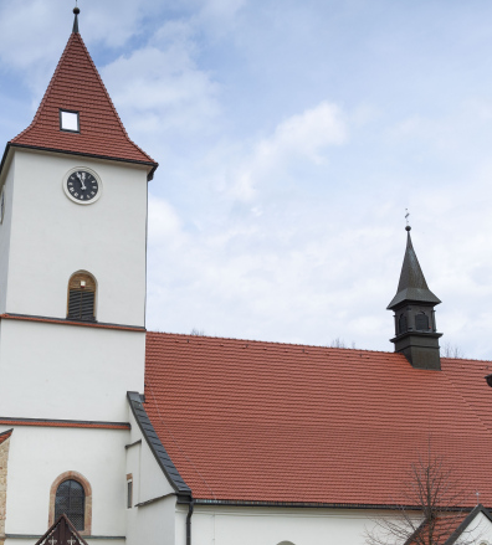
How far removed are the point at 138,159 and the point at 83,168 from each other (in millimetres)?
1598

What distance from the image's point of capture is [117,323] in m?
23.7

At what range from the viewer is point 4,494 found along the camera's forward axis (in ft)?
68.2

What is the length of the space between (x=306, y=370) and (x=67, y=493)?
27.6 feet

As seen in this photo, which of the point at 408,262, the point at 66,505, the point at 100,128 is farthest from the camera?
the point at 408,262

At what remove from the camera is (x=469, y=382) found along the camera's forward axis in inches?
1122

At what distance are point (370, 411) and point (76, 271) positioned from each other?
952 centimetres

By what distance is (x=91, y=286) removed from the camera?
23.9m

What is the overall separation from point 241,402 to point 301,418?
174 cm

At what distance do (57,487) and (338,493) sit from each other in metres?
7.10

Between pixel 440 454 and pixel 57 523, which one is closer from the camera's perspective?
pixel 57 523

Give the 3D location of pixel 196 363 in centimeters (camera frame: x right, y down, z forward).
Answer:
(-145, 267, 2543)

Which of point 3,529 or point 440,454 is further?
point 440,454

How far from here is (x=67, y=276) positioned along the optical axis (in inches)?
928

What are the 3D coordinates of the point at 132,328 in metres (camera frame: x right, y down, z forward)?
(-3.13, 1.54, 23.74)

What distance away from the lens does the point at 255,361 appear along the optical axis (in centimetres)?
2632

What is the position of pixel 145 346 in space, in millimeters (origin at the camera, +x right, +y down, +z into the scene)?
(-2923, 2179, 25165)

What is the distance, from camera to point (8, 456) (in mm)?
21145

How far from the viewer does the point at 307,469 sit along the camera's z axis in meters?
22.3

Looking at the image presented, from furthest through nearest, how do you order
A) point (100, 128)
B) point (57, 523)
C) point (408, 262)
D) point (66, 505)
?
point (408, 262), point (100, 128), point (66, 505), point (57, 523)

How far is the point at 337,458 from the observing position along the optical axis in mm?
23225

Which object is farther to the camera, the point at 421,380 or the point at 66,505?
the point at 421,380

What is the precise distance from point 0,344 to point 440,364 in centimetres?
1447
